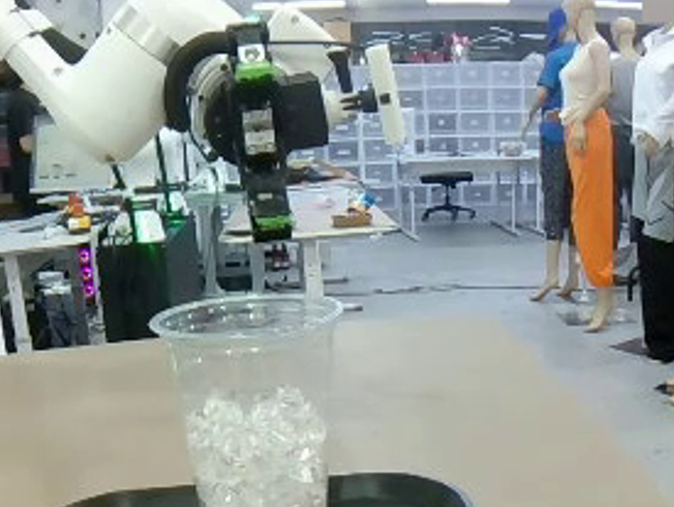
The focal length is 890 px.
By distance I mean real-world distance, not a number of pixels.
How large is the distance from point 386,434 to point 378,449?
2.9 cm

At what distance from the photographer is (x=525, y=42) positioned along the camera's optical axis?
229.05 inches

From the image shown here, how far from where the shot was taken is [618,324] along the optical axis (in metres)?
4.39

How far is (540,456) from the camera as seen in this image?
1.864ft

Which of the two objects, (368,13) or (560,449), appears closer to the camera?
(560,449)

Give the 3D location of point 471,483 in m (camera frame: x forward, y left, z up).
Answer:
(0.540, -0.085, -0.142)

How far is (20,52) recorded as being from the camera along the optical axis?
73.8 cm

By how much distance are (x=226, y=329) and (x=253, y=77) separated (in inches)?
7.64

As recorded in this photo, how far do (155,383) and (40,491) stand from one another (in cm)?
23.2

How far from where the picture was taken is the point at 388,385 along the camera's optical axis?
2.472 feet

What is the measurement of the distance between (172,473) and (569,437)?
0.902 feet

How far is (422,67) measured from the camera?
5.72m

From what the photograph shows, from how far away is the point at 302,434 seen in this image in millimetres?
397

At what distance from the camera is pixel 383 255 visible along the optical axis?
5.78 meters

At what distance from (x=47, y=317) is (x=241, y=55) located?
3.32 meters

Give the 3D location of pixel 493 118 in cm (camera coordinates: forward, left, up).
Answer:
(584.9, -103.4, 91.0)

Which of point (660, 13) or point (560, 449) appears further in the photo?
point (660, 13)

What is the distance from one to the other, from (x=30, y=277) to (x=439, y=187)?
3159mm

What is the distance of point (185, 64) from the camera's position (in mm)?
711

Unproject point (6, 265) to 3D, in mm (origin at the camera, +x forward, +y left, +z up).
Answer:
(2979, 1148, -18)

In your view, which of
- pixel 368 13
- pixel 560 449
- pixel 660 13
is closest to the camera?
pixel 560 449

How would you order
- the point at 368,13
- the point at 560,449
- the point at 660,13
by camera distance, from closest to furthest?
the point at 560,449, the point at 660,13, the point at 368,13
